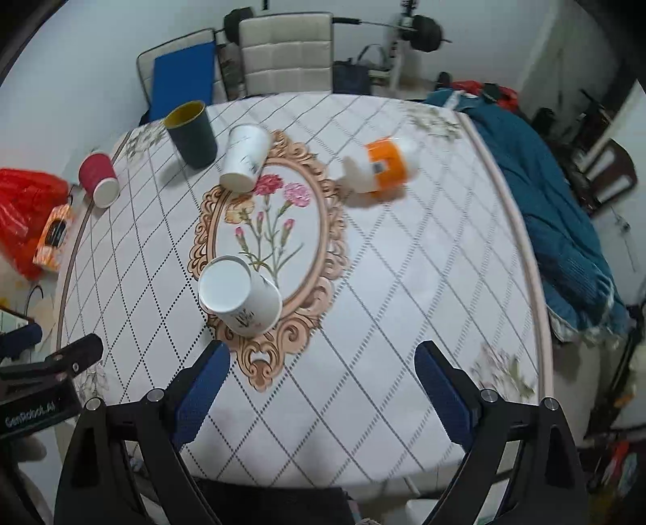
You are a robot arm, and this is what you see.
distance the spot at (401, 134) and the spot at (431, 111)
Use metres. Number only.
=> 0.159
Check whether the distance from the camera to the spot at (349, 432) exceeds 0.1 metres. Yes or no?
=> Yes.
Can you tell how far the spot at (193, 271) is from the camera (metres)? Number only.
=> 0.292
Pick the farther one: the spot at (294, 182) or the spot at (374, 150).
=> spot at (294, 182)
Is distance camera to the spot at (347, 171) smaller than 0.13 metres? Yes or no?
=> No.
